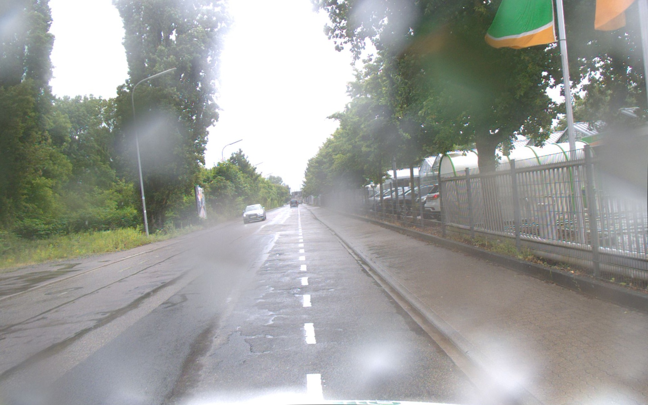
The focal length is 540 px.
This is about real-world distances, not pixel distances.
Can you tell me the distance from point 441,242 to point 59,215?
58.9 m

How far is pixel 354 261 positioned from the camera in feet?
43.3

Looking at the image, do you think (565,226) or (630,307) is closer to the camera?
(630,307)

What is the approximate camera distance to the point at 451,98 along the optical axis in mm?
11676

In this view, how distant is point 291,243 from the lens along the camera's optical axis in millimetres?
19505

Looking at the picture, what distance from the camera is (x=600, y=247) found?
23.2ft

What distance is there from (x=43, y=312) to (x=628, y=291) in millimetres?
9178

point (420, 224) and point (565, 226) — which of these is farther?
point (420, 224)

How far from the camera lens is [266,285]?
1001 cm

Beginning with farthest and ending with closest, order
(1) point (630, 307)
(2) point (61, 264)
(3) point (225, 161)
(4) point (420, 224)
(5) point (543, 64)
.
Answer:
(3) point (225, 161)
(2) point (61, 264)
(4) point (420, 224)
(5) point (543, 64)
(1) point (630, 307)

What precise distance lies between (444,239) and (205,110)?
117ft

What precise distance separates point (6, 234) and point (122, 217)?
21.2m

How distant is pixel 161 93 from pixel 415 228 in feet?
111

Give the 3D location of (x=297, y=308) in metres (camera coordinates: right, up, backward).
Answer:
(-0.45, -1.48, -7.71)

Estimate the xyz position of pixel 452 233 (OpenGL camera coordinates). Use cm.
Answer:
(310, -82, -1368)

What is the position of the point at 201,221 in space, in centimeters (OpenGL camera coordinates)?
(-1062, -175, -4547)

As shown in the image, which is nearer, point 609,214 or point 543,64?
point 609,214

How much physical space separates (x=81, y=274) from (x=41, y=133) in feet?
128

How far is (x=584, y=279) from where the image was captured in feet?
22.9

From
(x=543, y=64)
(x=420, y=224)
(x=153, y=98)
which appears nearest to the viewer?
(x=543, y=64)

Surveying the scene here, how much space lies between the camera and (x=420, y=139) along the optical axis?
20015 millimetres

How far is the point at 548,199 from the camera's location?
352 inches

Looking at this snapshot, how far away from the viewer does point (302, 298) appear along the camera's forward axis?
8.53 meters
